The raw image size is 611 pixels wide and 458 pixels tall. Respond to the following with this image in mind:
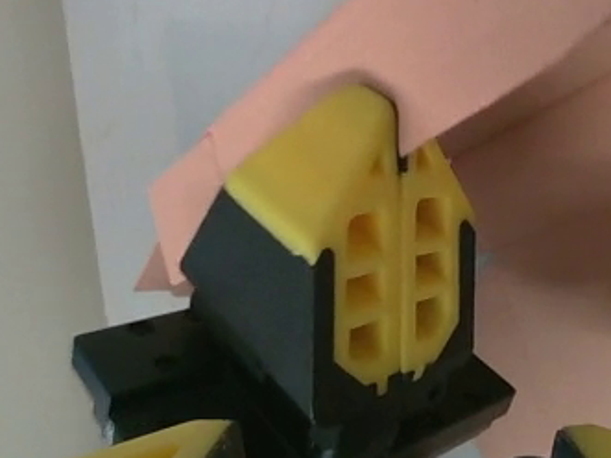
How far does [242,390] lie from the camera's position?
18.1cm

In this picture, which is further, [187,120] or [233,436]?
[187,120]

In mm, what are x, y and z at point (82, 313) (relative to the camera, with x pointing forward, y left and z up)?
(781, 228, -86)

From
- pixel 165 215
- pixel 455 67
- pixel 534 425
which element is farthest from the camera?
pixel 534 425

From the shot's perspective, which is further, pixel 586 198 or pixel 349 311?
pixel 586 198

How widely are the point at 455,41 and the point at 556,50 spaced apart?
24 mm

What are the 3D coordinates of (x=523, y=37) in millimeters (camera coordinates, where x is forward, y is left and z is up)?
(120, -37, 33)

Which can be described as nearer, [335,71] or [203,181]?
[335,71]

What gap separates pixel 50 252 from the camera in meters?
0.77

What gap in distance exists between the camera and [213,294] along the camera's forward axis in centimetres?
17.6

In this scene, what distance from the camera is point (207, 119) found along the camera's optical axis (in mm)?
479

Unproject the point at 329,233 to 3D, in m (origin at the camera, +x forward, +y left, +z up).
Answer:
(0.146, -0.005, -0.001)

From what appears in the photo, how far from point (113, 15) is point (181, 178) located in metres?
0.41

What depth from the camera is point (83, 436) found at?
2.584ft

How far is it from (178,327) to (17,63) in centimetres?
63.5

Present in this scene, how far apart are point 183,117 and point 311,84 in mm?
350

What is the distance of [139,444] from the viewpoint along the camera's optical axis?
3.38 inches

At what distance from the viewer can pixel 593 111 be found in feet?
0.75

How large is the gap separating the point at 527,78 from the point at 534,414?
18.3cm

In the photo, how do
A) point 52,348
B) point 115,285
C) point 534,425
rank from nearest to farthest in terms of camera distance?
1. point 534,425
2. point 115,285
3. point 52,348

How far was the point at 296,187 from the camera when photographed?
0.501ft

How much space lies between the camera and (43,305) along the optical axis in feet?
2.50

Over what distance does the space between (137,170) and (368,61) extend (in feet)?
1.56
